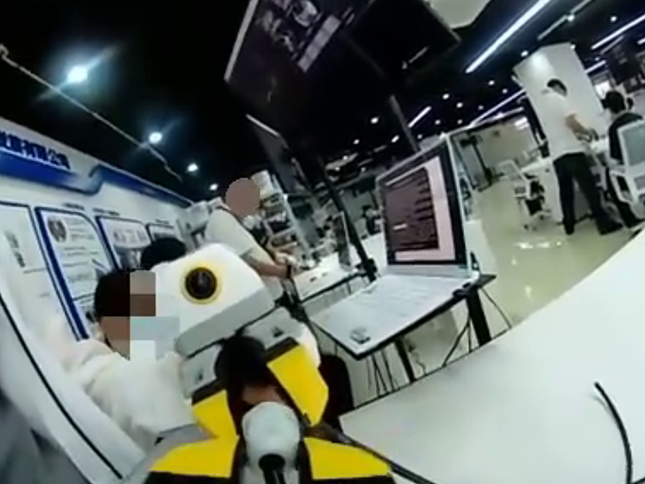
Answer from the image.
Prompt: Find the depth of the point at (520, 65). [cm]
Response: Maybe 470.3 centimetres.

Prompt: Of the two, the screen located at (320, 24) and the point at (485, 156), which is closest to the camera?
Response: The screen located at (320, 24) is closer.

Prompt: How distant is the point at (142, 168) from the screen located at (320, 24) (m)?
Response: The distance is about 3.497 metres.

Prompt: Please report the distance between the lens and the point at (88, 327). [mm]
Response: That's 1645 millimetres.

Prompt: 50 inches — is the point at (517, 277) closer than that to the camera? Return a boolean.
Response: false

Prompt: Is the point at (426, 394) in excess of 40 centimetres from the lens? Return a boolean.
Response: true

